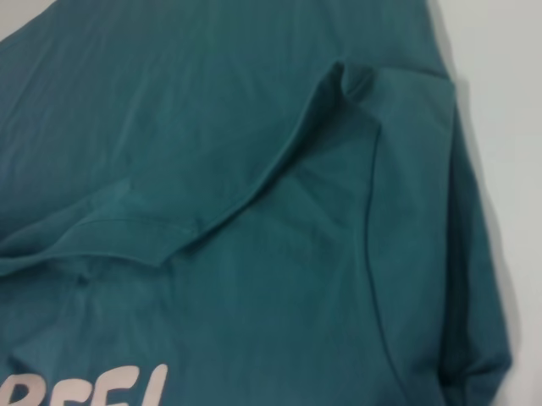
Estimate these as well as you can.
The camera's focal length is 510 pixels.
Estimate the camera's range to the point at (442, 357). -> 226 millimetres.
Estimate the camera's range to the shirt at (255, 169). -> 315 millimetres.
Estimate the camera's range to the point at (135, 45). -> 438 millimetres.
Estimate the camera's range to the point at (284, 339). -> 259 millimetres.
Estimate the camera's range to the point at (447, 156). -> 257 millimetres.
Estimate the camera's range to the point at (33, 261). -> 371 millimetres.
